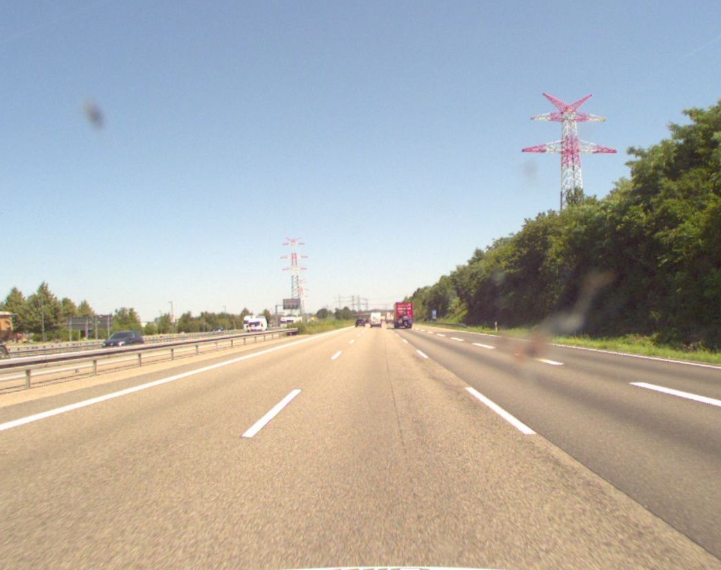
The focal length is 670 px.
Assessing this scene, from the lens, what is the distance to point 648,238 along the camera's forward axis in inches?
1453

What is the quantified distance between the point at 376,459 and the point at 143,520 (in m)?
2.85

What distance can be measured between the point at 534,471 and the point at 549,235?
57.9m

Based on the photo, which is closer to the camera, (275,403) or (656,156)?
(275,403)

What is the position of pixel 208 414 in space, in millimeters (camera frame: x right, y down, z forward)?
(-2566, 2174, 11362)

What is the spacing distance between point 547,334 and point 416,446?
39.4 metres

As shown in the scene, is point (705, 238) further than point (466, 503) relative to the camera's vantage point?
Yes

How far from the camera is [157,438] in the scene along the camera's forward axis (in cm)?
902

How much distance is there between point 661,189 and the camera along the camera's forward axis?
3825 cm

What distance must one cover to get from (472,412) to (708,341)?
19018 millimetres

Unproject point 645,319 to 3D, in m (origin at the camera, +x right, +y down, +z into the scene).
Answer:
(15.09, 1.81, 35.32)

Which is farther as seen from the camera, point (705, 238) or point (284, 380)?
point (705, 238)

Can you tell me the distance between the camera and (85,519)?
5.29 m

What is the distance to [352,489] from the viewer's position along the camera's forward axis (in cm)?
608

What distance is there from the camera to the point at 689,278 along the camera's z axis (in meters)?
31.4

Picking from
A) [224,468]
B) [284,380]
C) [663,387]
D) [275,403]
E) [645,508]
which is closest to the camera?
[645,508]

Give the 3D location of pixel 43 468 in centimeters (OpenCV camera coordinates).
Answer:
(-339, 195, 717)

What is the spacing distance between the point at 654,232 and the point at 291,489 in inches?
1305

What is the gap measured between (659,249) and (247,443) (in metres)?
32.3

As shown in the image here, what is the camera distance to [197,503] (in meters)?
5.73

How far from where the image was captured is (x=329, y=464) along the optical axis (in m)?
7.18

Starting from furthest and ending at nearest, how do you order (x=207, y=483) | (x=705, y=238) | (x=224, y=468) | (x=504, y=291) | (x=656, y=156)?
(x=504, y=291) → (x=656, y=156) → (x=705, y=238) → (x=224, y=468) → (x=207, y=483)

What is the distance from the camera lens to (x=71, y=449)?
8.19 meters
